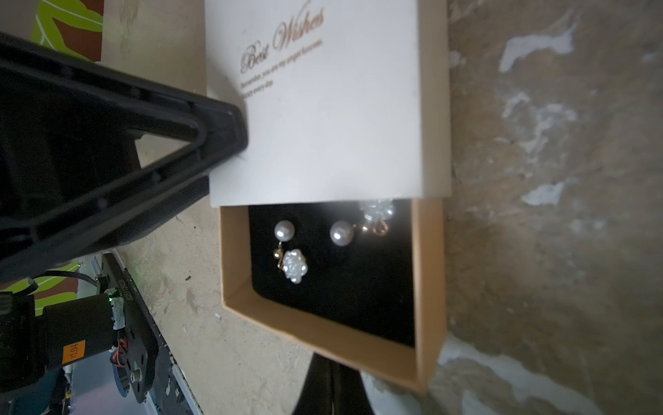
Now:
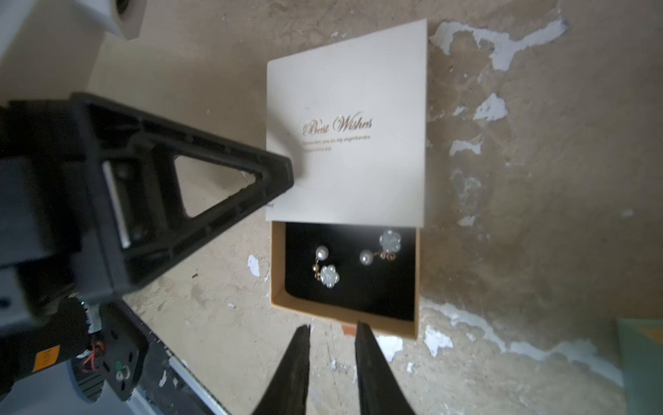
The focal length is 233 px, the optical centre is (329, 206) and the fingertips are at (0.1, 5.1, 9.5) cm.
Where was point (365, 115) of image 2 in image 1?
[313, 6]
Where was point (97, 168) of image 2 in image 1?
out of view
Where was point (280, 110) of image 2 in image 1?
[216, 50]
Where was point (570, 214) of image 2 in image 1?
out of view
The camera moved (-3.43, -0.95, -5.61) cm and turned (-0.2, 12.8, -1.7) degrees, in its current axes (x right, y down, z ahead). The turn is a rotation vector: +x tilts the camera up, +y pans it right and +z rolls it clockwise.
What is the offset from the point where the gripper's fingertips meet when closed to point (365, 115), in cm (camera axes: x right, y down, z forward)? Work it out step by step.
In image 1: (313, 6)
Lens distortion: small
With the camera's turn undone = (313, 6) rotated by (0.2, -12.8, 1.7) degrees = (265, -4)
Parallax in y = -4 - 115 = -119 px
Pixels from centre = -4 - 206 = -210 px
Depth = (focal length * move down - pixels from centre * move ahead) / parallax = (233 * (-0.95) - (-210) * (-5.61)) / (-119) = (-221.35 - 1178.1) / (-119) = -1399.45 / (-119) = 11.8 cm
Right of the camera ~ 1.8 cm
Down from the camera ~ -4.3 cm
Offset = (right, down, depth) - fingertips = (1.8, -4.3, 11.8) - (0.1, 5.1, 9.5) = (1.7, -9.4, 2.3) cm
Would closing now pinch that exact spot? no
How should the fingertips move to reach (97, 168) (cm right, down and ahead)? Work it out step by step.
In image 1: out of view, so can't triangulate
Depth ~ 7.6 cm
Right of the camera = (x - centre x) * depth / focal length = (97 - 329) * 7.6 / 233 = -7.6 cm
Down from the camera = (y - centre y) * depth / focal length = (168 - 206) * 7.6 / 233 = -1.2 cm
Offset = (right, down, depth) - fingertips = (-7.6, -1.2, 7.6) - (0.1, 5.1, 9.5) = (-7.7, -6.3, -1.9) cm
Would closing now pinch that exact spot? no
